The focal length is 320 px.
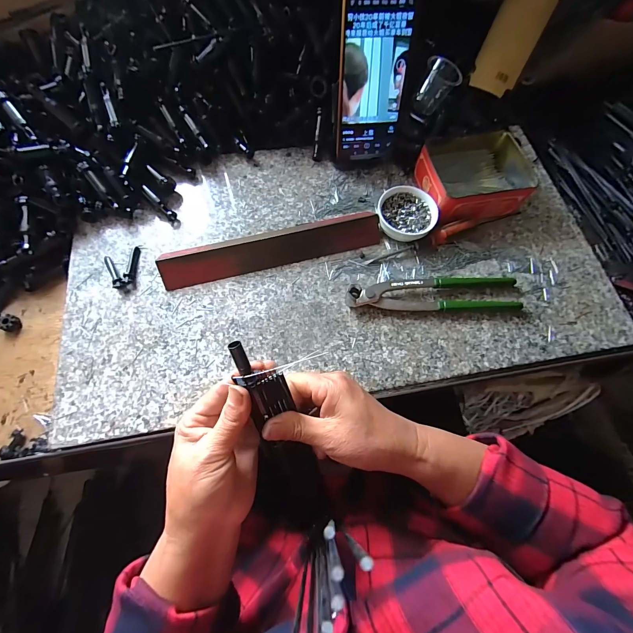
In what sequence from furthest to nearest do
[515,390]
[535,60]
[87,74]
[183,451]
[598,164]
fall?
1. [515,390]
2. [535,60]
3. [598,164]
4. [87,74]
5. [183,451]

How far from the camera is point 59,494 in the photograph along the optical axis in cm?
96.2

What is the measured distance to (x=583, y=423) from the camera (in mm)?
1059

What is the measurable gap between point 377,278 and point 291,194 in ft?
0.541

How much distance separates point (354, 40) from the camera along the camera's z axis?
0.330 metres

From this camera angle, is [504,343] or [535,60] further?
[535,60]

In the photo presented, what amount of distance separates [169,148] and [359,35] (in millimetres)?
261

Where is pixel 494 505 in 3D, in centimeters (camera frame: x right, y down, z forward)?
(14.3, 15.1, 26.0)

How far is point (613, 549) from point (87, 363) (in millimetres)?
482

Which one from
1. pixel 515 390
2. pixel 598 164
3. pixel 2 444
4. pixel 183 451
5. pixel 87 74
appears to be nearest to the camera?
pixel 183 451

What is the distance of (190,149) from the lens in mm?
411

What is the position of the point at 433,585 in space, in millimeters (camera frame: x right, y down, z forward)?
(75, 172, 209)

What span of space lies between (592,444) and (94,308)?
1392mm

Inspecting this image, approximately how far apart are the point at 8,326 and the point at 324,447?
38.6cm

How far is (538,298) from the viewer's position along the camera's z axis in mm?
383

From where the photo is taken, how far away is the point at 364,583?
10.16 inches

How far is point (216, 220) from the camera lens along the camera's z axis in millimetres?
399

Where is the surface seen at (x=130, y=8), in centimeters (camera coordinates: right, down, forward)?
(-23.4, -38.8, 38.5)

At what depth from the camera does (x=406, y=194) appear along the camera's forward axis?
40.2 centimetres

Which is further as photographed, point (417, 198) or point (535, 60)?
point (535, 60)

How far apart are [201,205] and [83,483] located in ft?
3.337

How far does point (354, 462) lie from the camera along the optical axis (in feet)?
0.802

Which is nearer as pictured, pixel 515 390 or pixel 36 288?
pixel 36 288
